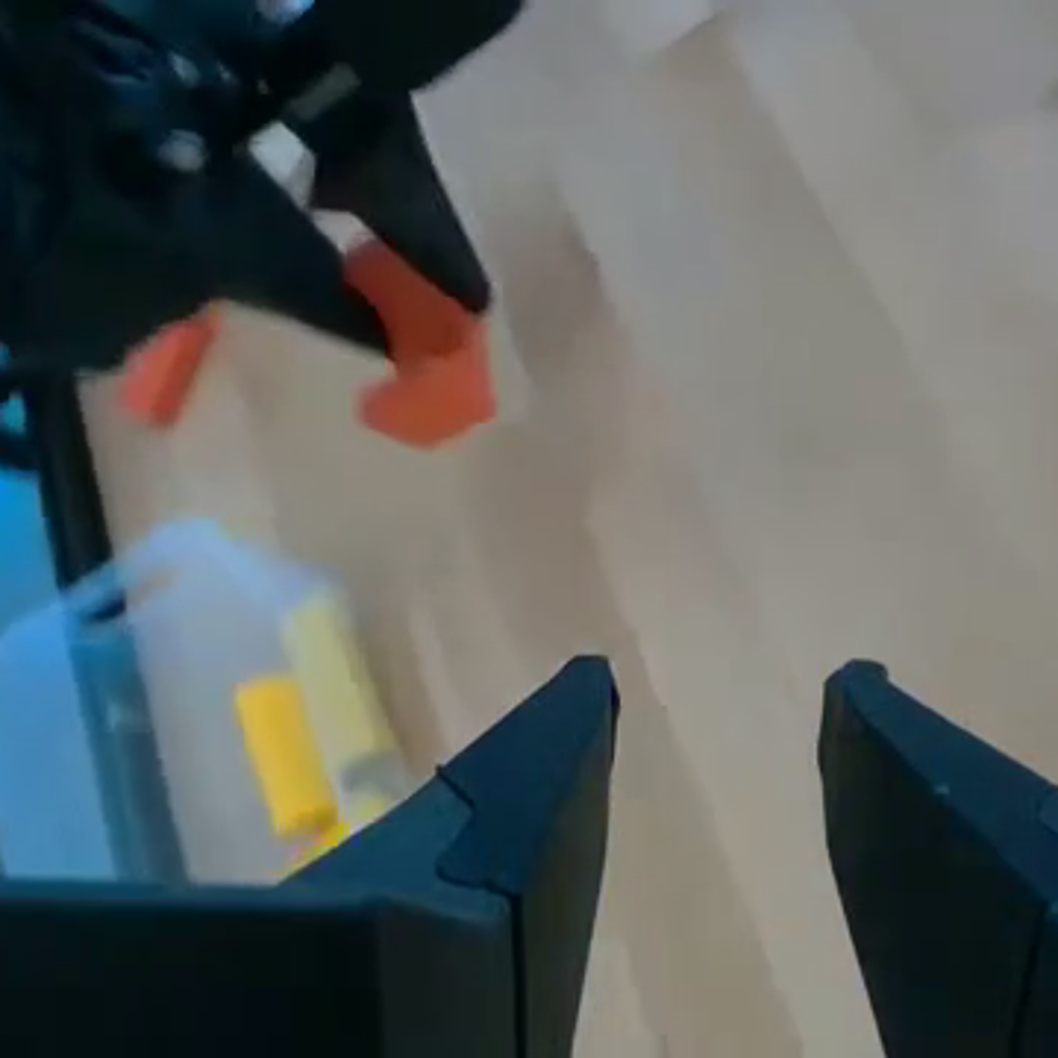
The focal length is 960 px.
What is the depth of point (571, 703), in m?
0.090
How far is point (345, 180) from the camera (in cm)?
24.7
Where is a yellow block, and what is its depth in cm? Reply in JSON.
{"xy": [277, 733], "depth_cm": 39.3}
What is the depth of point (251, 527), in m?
0.460
